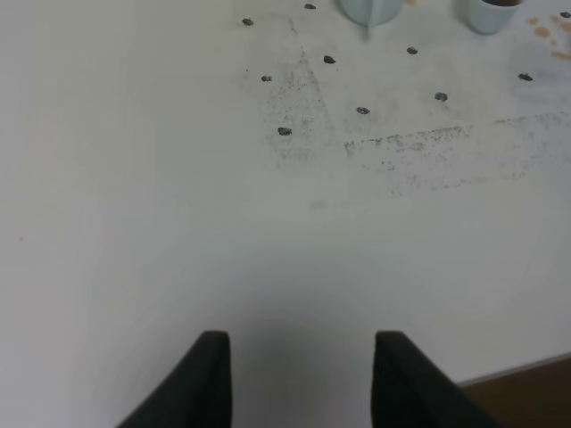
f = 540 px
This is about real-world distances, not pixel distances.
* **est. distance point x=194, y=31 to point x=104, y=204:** 0.20 m.
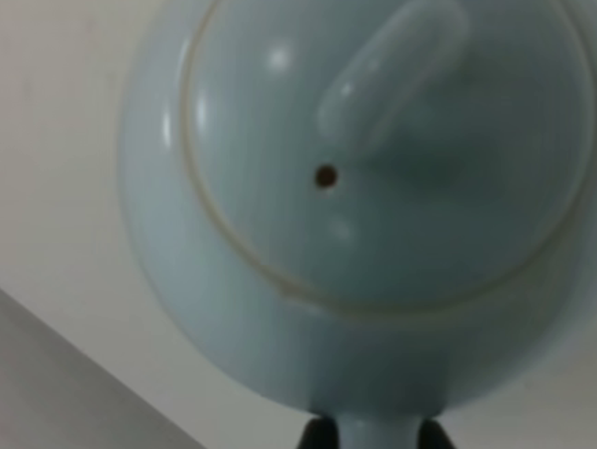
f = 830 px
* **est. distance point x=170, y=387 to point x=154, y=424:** 0.03 m.
